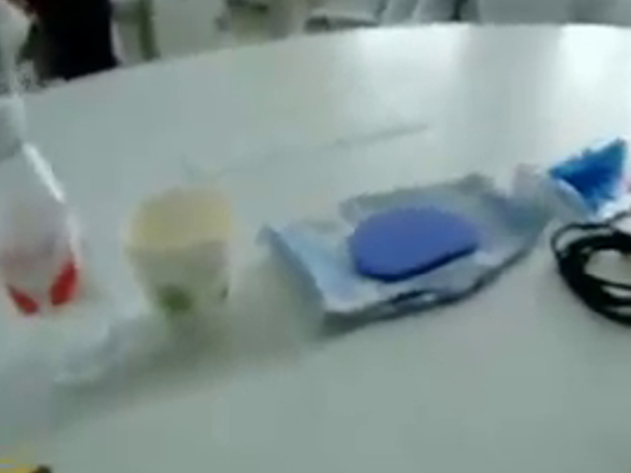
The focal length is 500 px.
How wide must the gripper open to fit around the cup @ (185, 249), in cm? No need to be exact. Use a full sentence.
To grasp the cup @ (185, 249), the gripper must open about 6 centimetres.
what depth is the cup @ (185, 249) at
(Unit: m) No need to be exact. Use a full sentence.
In this image, the depth of the cup @ (185, 249) is roughly 0.26 metres.
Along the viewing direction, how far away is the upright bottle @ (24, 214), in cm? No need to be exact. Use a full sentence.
The camera is separated from the upright bottle @ (24, 214) by 21 centimetres.
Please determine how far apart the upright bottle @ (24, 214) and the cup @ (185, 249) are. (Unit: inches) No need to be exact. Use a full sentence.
The distance of the upright bottle @ (24, 214) from the cup @ (185, 249) is about 3 inches.
